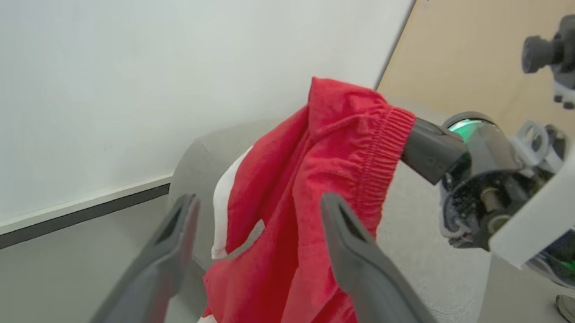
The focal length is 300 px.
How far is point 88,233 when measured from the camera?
67.0cm

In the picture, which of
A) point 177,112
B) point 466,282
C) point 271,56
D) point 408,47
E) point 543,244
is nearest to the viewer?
point 543,244

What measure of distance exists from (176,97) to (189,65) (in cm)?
8.5

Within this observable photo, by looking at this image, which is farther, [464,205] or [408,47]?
[408,47]

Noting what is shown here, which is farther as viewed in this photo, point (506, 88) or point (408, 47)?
point (408, 47)

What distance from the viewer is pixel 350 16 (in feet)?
3.92

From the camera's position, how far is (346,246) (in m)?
0.08

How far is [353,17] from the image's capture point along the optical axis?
1221 millimetres

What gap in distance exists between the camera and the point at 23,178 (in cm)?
52.8

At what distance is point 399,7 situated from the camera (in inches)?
58.93

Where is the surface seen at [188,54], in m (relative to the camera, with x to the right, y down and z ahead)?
(-0.238, -0.258, 0.714)

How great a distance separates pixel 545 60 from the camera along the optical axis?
15.9 centimetres

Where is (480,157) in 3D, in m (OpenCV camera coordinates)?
(0.105, -0.002, 0.175)

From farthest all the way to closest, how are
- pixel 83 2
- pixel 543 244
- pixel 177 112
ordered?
pixel 177 112 → pixel 83 2 → pixel 543 244

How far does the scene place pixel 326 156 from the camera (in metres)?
0.19

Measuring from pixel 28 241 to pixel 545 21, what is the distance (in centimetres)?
180.7

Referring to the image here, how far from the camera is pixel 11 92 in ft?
1.50

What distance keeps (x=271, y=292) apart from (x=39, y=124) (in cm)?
56.2

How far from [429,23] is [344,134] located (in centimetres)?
155.1

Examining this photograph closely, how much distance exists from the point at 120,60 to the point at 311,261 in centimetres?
60.5

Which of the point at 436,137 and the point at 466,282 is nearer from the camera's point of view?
the point at 436,137

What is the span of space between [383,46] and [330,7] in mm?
615

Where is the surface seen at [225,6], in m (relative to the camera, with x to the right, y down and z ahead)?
(-0.150, -0.377, 0.733)
